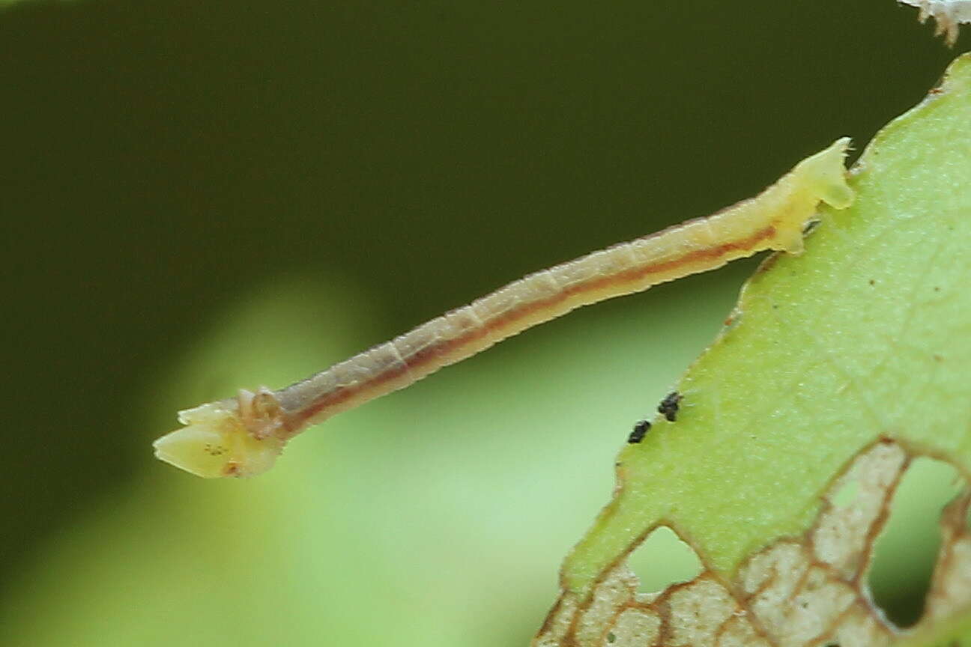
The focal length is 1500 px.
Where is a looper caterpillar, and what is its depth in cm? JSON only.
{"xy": [504, 317], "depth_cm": 3.0}
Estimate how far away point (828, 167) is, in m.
0.027
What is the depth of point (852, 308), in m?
0.026
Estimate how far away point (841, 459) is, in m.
0.025
